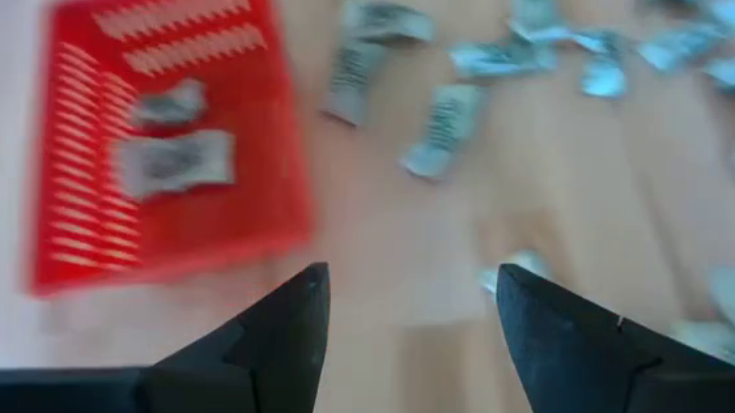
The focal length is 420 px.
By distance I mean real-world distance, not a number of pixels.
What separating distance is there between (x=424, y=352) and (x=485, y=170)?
0.096 meters

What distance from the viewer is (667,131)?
21.6 centimetres

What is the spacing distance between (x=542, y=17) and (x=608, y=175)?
0.326ft

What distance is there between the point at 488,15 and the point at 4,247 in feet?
0.990

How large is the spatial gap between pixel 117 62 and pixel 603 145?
268mm

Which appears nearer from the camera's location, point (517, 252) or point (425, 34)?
point (517, 252)

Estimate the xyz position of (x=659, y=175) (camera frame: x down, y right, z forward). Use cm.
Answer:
(-1.5, 14.7, 20.8)

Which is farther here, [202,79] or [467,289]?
[202,79]

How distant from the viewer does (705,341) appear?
0.175 metres

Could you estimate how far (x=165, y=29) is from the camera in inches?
9.05

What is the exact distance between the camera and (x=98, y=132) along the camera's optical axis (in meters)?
0.216

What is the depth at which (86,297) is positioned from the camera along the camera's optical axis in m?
0.215

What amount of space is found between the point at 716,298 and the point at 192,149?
0.260m

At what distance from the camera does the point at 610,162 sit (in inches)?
8.40

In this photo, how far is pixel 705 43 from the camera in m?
0.226

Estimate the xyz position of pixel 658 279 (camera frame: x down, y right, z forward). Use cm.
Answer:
(3.4, 13.5, 19.1)

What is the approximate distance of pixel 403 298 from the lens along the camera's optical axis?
199mm

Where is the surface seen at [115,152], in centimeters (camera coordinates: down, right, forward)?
(-2.8, -13.0, 22.2)

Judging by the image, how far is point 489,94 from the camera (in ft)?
0.769

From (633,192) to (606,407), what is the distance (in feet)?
0.578
